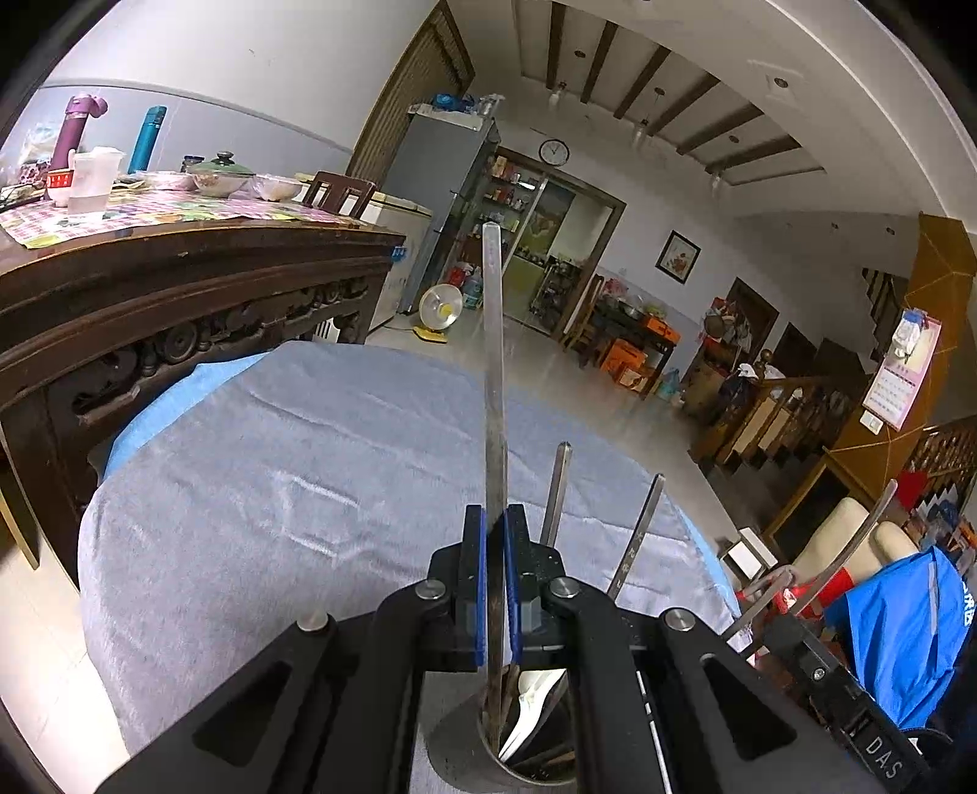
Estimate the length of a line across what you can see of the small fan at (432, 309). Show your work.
Actual size ≈ 28.8 cm
Endpoints: (419, 303), (454, 321)
Apparent size = √((454 - 419)² + (321 - 303)²) = 39 px
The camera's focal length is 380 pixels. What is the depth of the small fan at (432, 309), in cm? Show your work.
Distance = focal length × actual size / apparent size = 380 × 28.8 / 39 = 280.6 cm
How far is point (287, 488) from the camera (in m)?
0.331
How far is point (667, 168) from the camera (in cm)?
347.7
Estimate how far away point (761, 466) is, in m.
2.613
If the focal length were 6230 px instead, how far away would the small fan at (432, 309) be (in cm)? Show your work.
Distance = focal length × actual size / apparent size = 6230 × 28.8 / 39 = 4600.6 cm
